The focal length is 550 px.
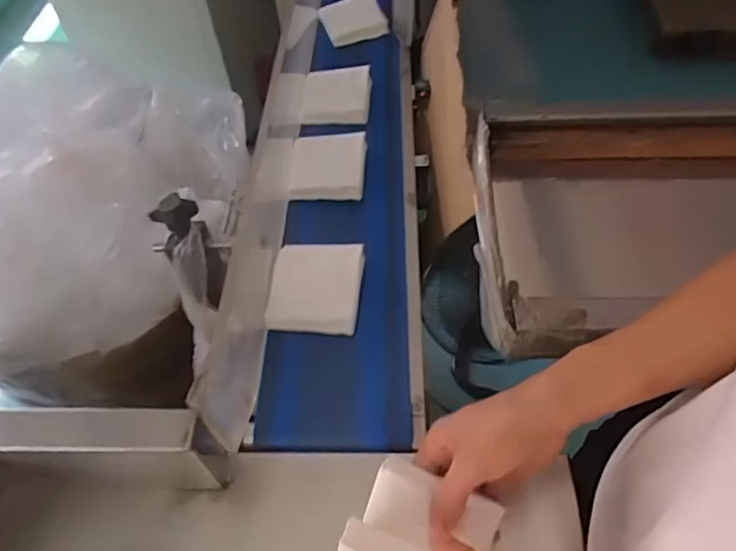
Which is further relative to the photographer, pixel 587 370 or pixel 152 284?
pixel 152 284

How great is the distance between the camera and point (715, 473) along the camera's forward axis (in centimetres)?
28.3

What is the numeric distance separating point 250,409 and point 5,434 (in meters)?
0.19

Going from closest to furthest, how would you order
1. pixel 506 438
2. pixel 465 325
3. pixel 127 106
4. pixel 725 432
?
pixel 725 432
pixel 506 438
pixel 127 106
pixel 465 325

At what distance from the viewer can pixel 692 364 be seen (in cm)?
38.5

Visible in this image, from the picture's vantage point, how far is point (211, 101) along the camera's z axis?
1032mm

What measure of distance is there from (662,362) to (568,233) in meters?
0.35

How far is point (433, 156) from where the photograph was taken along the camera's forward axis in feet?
2.39

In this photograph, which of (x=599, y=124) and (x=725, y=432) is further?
(x=599, y=124)

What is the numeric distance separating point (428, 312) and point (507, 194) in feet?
2.33

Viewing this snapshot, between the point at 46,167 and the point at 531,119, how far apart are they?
0.66 m

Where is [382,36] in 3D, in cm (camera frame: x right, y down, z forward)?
(2.3, -39.2, 90.9)

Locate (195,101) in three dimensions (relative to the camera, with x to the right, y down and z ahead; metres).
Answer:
(-0.319, -0.321, 1.022)

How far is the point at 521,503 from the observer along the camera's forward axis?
20.70 inches

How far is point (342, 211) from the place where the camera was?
684 mm

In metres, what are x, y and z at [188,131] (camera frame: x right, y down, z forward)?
(-0.335, -0.270, 1.032)

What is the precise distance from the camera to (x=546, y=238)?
72.5 centimetres

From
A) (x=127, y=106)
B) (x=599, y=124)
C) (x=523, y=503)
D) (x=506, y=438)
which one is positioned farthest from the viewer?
(x=127, y=106)

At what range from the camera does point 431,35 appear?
819mm

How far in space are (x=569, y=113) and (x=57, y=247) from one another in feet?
2.41

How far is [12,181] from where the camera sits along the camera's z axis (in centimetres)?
78.1

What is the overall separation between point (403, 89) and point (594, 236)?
344mm

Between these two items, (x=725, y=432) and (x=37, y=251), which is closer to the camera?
(x=725, y=432)
